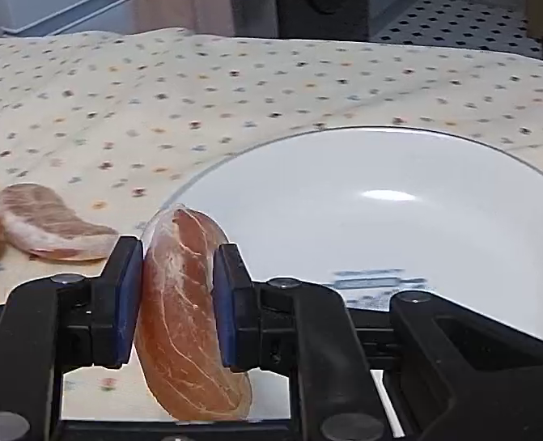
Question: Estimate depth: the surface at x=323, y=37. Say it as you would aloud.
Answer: Seventy-six inches

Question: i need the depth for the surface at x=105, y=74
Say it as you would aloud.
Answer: Nineteen inches

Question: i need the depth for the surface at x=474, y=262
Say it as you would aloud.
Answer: Eleven inches

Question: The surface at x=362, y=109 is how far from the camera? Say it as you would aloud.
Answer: Sixteen inches

